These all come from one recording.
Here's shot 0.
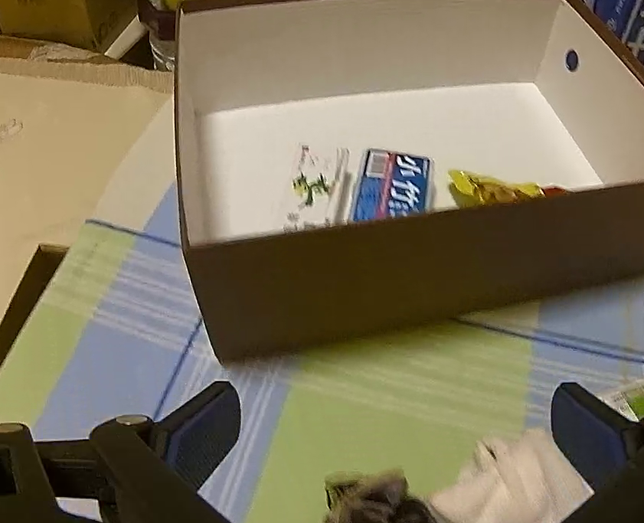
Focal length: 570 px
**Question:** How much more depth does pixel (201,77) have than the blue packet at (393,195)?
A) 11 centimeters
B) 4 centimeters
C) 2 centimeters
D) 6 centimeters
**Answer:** D

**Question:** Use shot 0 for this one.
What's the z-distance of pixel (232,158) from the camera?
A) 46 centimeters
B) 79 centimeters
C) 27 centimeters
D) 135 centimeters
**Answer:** A

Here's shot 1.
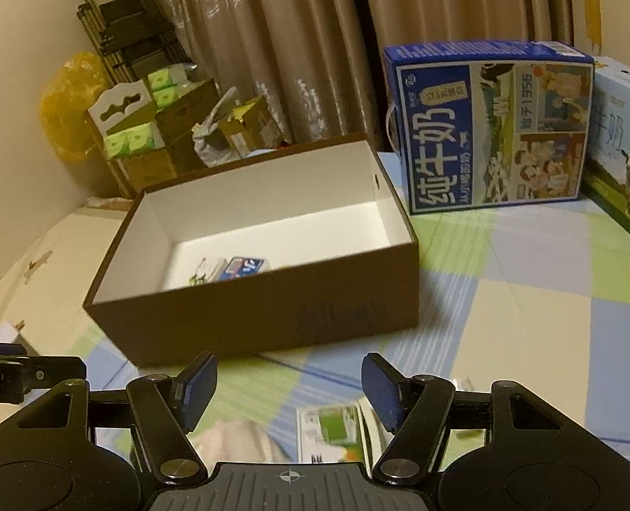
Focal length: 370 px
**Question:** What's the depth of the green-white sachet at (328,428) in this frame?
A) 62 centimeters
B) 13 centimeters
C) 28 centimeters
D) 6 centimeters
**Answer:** C

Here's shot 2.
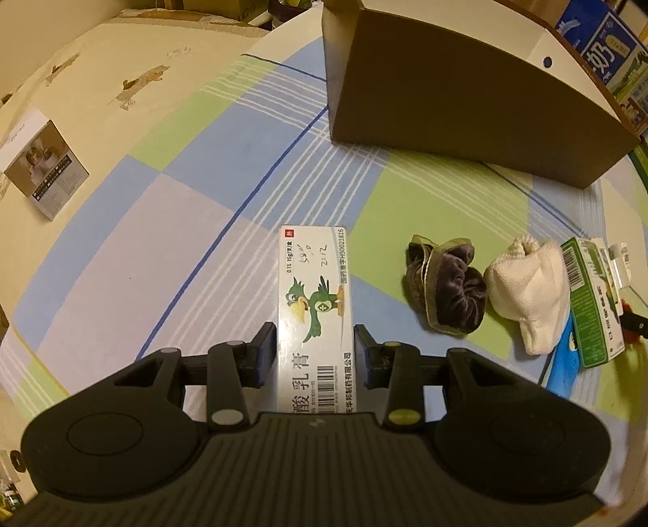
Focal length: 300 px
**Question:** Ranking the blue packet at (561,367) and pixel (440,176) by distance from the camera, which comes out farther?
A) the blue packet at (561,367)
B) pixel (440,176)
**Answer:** B

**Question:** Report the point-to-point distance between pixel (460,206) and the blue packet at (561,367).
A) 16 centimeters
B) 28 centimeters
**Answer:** A

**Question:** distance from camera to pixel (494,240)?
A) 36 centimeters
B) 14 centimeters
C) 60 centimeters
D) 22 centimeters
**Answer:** D

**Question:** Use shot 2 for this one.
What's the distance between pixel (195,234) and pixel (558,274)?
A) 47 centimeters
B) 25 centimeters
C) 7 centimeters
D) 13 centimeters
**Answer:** B

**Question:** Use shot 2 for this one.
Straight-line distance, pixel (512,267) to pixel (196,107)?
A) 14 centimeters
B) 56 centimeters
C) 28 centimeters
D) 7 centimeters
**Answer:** C

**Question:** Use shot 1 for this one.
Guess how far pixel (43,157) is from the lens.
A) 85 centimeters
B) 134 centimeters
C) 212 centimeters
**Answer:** B

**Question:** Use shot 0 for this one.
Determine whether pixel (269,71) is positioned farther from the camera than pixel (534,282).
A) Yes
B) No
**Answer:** A

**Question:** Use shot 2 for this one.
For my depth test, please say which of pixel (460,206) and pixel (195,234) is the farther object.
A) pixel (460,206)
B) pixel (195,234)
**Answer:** A

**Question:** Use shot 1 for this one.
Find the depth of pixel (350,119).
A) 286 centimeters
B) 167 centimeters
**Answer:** B

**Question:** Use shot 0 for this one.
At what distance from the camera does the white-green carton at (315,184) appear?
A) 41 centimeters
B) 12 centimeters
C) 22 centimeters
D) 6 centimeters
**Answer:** A

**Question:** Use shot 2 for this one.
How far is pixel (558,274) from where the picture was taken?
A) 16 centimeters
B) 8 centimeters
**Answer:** A

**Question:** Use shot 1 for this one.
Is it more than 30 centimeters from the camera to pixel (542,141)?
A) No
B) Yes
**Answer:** B

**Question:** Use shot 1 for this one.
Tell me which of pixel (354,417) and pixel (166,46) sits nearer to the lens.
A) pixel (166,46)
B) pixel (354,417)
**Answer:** B

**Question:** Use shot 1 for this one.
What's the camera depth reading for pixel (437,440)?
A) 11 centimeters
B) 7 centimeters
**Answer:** B

